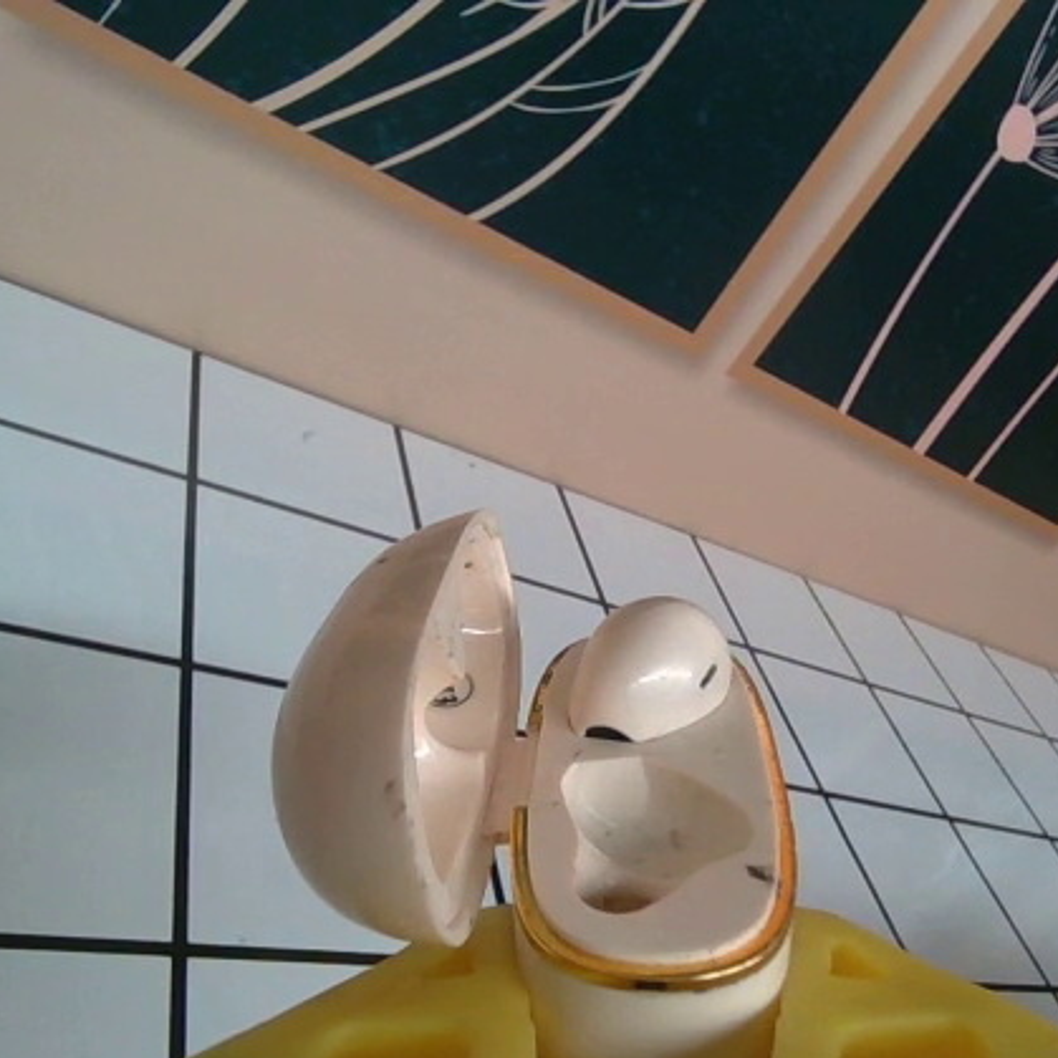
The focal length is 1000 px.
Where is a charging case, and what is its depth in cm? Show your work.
Pixel: (652, 847)
Edges: (345, 594), (772, 1021)
Size in pixels = sqrt((772 - 345)^2 + (1021 - 594)^2) = 604 px
Physical size: about 4.6 cm
Distance = focal length * physical size / size in pixels = 1000 * 4.6 / 604 = 7.6 cm
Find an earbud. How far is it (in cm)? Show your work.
Pixel: (657, 662)
Edges: (580, 664), (731, 675)
Size in pixels = sqrt((731 - 580)^2 + (675 - 664)^2) = 151 px
Physical size: about 1.5 cm
Distance = focal length * physical size / size in pixels = 1000 * 1.5 / 151 = 9.9 cm
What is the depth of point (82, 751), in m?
0.276
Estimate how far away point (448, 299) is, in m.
0.473
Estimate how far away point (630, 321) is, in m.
0.509
